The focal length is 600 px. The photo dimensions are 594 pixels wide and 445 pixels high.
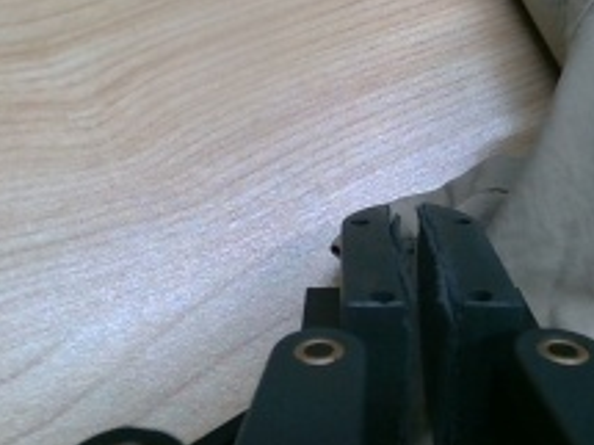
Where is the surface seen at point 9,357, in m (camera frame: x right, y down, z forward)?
(-0.050, 0.024, 0.108)

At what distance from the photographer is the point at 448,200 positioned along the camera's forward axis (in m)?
0.108

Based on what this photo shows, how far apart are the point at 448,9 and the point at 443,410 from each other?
0.102 meters

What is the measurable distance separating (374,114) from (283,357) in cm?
7.5

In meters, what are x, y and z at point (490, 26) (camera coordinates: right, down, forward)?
(0.047, -0.047, 0.141)

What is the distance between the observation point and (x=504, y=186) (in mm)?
107

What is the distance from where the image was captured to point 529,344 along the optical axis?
0.068 m

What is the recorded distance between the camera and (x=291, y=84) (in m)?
0.133

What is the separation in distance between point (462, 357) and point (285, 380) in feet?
0.078

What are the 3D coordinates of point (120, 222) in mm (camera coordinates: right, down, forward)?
(-34, 0, 119)

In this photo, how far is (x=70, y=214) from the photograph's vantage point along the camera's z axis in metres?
0.120

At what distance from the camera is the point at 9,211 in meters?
0.120

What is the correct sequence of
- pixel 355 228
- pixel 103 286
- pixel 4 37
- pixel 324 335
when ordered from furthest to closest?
pixel 4 37 > pixel 103 286 > pixel 355 228 > pixel 324 335

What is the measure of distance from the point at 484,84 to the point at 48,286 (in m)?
0.101

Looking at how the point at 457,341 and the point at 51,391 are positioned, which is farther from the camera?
the point at 51,391

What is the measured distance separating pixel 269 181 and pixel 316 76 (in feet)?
0.093

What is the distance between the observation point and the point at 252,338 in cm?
11.0

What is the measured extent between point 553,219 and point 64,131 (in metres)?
0.098

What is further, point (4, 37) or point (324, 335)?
point (4, 37)

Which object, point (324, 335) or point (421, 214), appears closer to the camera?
point (324, 335)

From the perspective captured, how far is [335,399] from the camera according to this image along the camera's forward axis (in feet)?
0.203

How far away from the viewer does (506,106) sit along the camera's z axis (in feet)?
0.432

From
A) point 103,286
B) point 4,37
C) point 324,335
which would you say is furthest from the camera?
point 4,37
